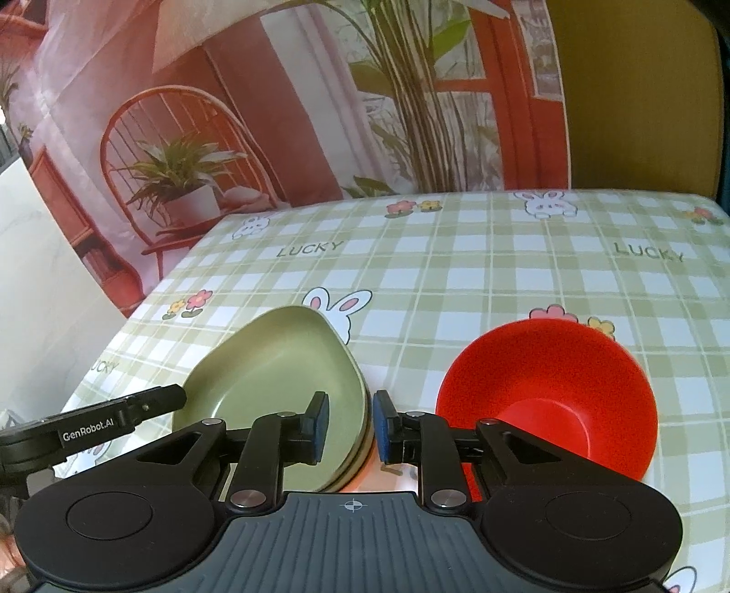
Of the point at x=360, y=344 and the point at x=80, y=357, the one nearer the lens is the point at x=360, y=344.
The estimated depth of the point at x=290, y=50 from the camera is 38.9 cm.
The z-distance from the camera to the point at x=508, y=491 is 5.5 cm.
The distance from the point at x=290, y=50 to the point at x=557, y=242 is 45.2 cm.
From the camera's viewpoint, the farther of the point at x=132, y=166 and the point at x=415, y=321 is the point at x=132, y=166.
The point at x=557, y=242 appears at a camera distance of 31.0 cm.
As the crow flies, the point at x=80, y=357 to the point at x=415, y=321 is 126.0 cm.
